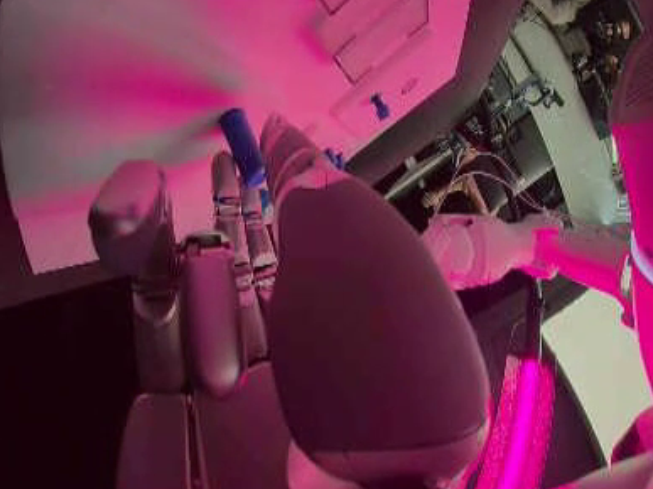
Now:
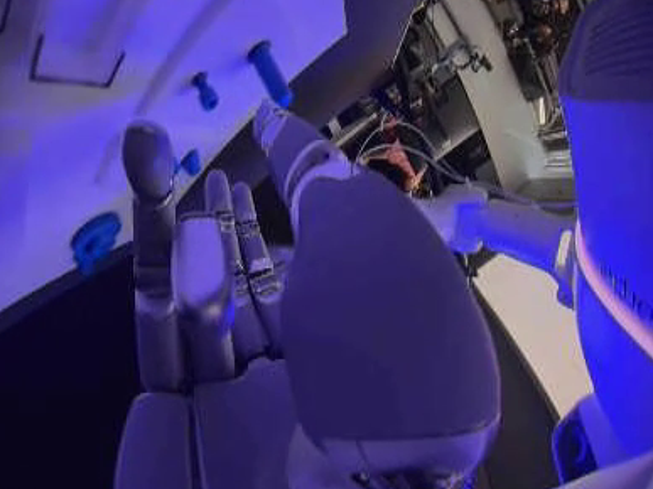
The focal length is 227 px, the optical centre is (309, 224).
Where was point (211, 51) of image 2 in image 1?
[389, 76]
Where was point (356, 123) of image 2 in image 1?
[433, 159]
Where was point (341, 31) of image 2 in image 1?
[450, 75]
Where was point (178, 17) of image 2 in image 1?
[386, 48]
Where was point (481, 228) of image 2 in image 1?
[556, 253]
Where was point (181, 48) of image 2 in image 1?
[378, 69]
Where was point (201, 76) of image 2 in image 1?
[378, 92]
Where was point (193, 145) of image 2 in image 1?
[341, 147]
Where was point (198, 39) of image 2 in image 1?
[388, 66]
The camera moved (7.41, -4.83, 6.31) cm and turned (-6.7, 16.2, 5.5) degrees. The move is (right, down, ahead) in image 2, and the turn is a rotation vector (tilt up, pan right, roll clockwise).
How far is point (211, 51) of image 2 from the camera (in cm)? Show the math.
Match in image 1: (389, 76)
Lens distortion: too large to triangulate
Depth ≈ 12.4 cm
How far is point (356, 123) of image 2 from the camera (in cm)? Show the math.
Match in image 1: (433, 159)
Lens distortion: too large to triangulate
Depth ≈ 161.3 cm
